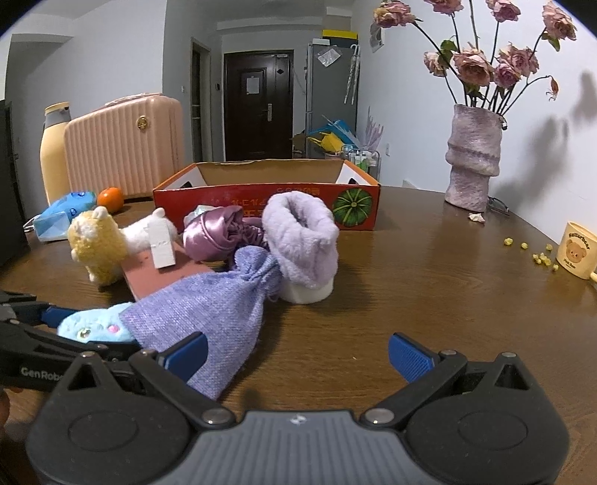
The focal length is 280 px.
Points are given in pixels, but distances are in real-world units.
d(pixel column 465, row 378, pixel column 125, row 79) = 329.0 centimetres
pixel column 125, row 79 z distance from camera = 192.7 centimetres
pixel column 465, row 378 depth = 7.5 centimetres
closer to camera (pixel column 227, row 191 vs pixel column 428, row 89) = Pixel column 227, row 191
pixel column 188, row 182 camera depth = 47.6 centimetres
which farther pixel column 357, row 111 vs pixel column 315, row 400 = Pixel column 357, row 111
